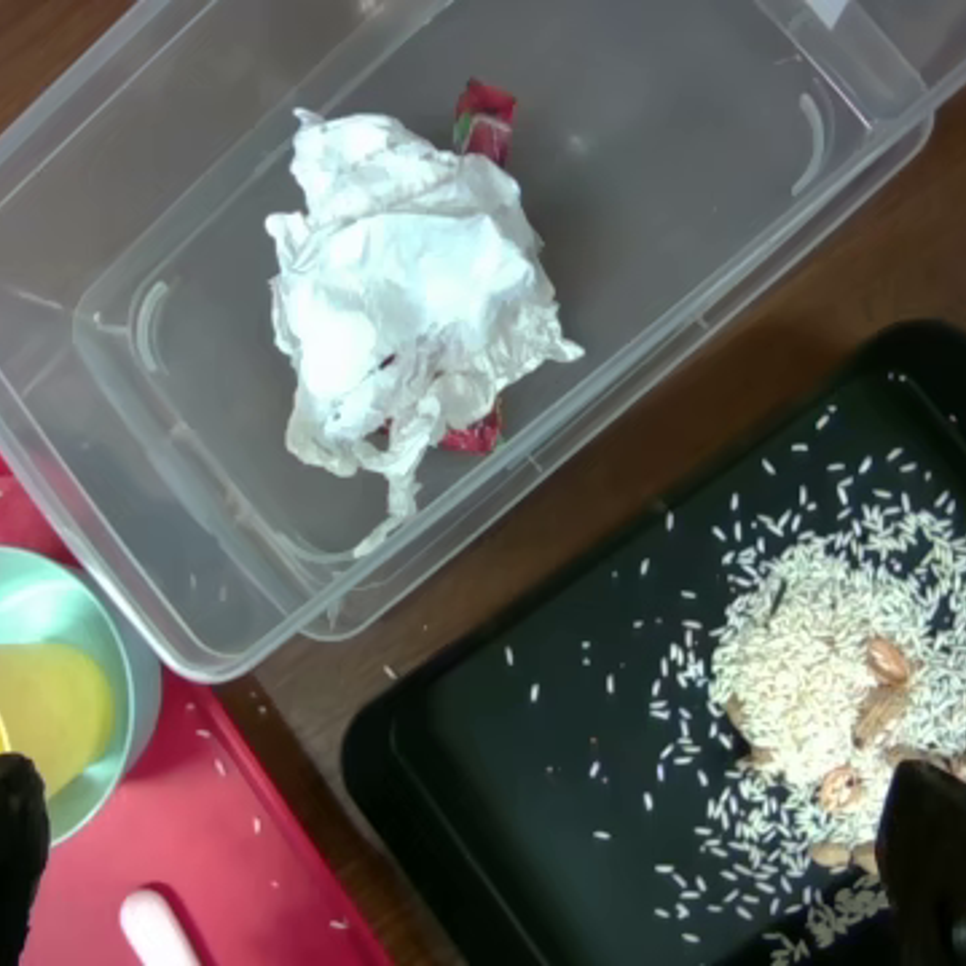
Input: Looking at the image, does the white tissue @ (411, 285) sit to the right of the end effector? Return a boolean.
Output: false
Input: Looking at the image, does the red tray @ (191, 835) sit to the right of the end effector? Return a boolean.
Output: false
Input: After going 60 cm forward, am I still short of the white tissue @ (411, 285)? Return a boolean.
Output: false
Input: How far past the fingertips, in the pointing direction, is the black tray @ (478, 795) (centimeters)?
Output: 19.4 cm
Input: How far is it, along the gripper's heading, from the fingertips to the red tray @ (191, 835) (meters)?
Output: 0.198 m
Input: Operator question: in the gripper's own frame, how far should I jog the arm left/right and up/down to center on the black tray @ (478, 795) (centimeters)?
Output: 0.6 cm to the right, 19.0 cm down
